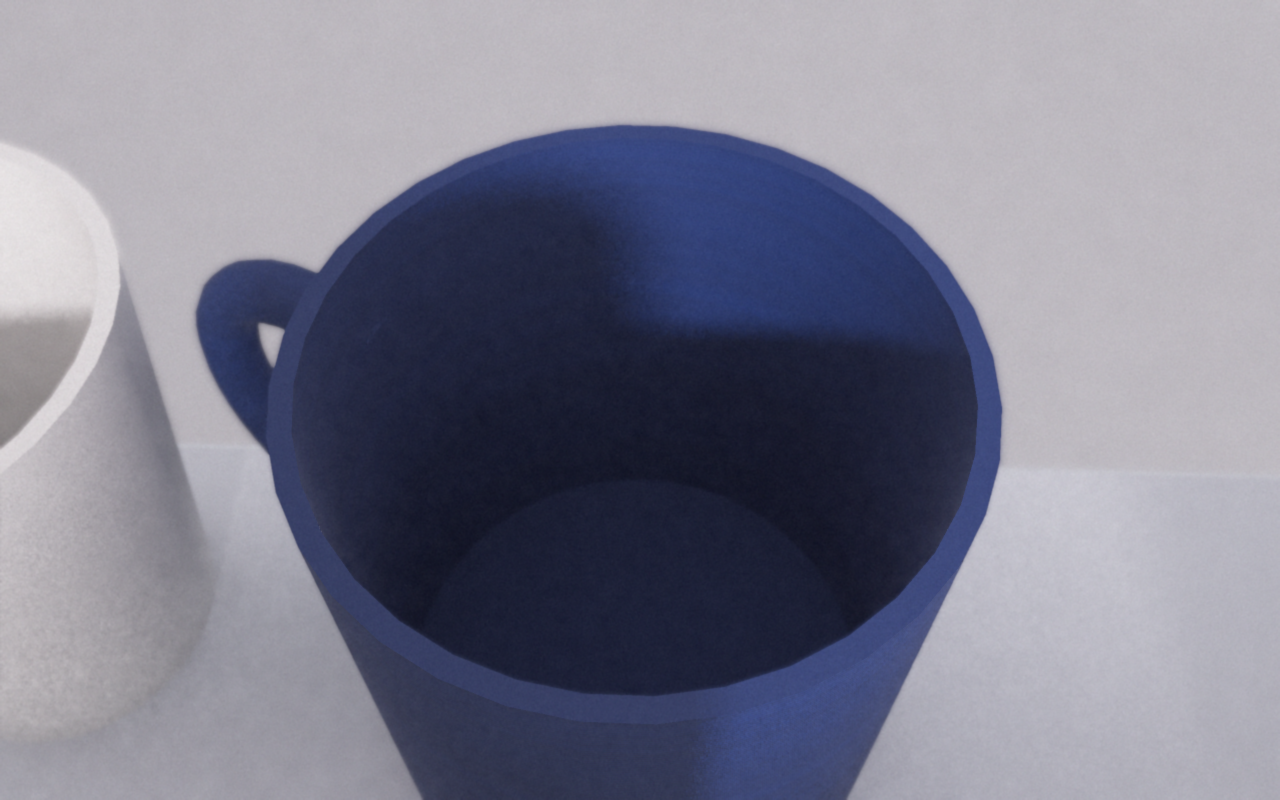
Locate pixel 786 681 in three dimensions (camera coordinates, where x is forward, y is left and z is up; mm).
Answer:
(123, -15, -29)

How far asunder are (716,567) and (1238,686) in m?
0.102

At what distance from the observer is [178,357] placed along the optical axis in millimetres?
1131

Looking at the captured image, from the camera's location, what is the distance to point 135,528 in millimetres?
187

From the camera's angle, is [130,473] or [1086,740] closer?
[130,473]

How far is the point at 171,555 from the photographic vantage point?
204mm

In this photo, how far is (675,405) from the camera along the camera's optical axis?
8.81 inches

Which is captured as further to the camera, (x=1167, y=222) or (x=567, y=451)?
(x=1167, y=222)

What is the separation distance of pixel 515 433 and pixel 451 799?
0.073 meters

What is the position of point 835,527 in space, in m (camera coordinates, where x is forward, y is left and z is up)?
(0.218, -0.036, -0.024)

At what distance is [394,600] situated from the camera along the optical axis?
0.204m

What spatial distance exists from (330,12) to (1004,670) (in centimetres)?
139.5

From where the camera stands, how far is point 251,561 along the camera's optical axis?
0.789 ft

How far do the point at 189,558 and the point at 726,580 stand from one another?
4.00 inches

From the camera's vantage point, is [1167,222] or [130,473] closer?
[130,473]

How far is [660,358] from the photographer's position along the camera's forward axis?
213mm

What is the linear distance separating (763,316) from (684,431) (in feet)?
0.141

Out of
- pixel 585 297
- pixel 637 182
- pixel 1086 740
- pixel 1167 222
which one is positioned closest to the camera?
pixel 637 182

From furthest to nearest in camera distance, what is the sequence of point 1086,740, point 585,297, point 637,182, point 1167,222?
point 1167,222 > point 1086,740 > point 585,297 > point 637,182

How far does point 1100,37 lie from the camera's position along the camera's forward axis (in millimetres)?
1415

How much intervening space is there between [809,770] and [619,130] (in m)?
0.092

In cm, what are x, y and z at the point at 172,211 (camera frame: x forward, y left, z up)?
(124.3, 49.4, 19.9)

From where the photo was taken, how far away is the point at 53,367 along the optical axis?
219 millimetres
